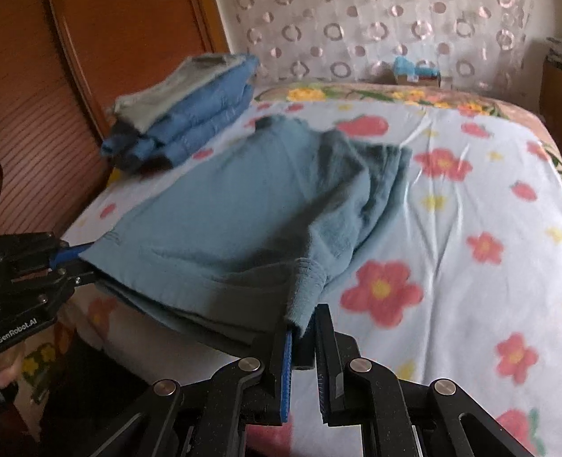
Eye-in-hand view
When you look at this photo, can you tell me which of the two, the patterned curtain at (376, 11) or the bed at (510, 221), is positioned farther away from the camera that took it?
The patterned curtain.
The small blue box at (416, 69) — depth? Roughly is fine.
About 1.48m.
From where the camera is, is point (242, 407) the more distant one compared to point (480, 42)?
No.
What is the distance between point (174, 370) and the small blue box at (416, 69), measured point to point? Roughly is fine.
About 2.03m.
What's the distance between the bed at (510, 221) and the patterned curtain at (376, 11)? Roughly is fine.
About 1.95m.
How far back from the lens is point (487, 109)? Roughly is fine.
About 0.90m.
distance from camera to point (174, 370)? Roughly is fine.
About 0.17m.
